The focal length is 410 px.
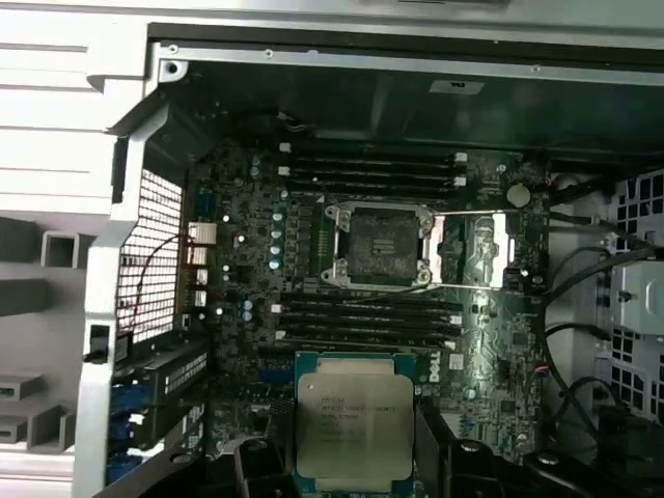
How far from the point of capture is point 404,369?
15.7cm

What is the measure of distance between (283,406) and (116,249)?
0.404 ft

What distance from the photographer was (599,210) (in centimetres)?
37.1

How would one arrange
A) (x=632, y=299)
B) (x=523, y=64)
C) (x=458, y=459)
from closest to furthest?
1. (x=458, y=459)
2. (x=523, y=64)
3. (x=632, y=299)

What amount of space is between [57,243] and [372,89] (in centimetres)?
28.9

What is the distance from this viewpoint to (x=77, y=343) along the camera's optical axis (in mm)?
371

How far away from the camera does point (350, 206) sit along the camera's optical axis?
35.6 centimetres

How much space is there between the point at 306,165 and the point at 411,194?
0.09 metres

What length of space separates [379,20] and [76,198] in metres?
0.33

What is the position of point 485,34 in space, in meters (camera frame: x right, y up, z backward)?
(0.146, 0.206, -0.384)

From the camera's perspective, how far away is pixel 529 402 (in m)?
0.35

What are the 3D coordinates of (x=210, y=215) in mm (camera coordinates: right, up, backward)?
(-102, 33, -352)

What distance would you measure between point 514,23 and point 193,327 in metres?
0.40

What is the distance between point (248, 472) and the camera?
93 mm

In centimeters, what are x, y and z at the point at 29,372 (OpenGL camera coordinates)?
(-27.3, -10.9, -36.9)

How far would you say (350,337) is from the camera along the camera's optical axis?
13.85 inches

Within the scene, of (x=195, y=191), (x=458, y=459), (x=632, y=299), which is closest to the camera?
(x=458, y=459)

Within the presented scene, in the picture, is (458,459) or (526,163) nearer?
(458,459)

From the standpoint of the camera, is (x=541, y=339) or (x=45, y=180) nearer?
(x=541, y=339)

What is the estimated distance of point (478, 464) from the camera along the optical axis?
101 millimetres

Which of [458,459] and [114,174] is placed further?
[114,174]

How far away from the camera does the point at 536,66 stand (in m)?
0.21

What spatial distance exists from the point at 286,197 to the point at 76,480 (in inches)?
9.45
